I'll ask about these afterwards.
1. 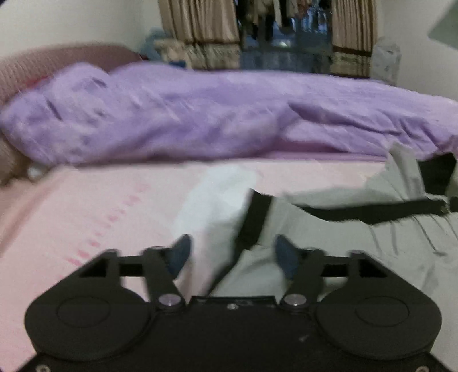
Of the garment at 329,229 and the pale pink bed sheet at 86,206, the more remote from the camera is the pale pink bed sheet.
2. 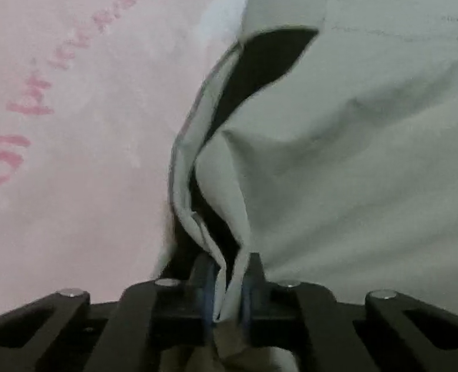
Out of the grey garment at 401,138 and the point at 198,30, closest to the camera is the grey garment at 401,138.
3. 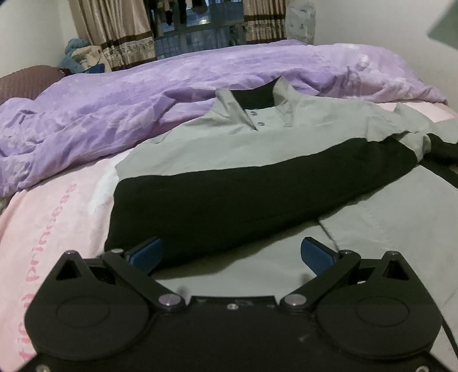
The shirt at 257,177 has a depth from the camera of 233 mm.
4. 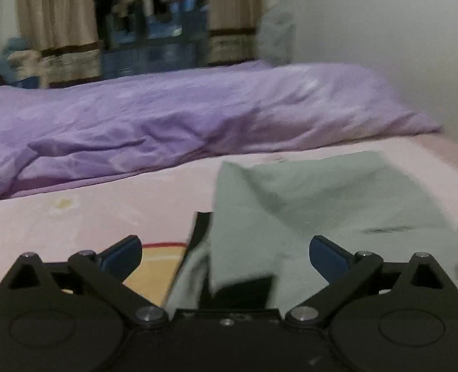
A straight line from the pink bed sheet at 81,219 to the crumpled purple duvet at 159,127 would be 230 mm long.
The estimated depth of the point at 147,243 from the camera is 275 mm.
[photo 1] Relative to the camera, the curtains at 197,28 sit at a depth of 1767 mm.
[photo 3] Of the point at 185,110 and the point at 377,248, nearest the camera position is the point at 377,248.
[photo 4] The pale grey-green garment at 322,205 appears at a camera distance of 222 mm.
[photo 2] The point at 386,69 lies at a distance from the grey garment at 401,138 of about 40 mm.
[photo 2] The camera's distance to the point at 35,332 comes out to 81 mm.
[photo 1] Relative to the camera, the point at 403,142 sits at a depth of 312 mm.
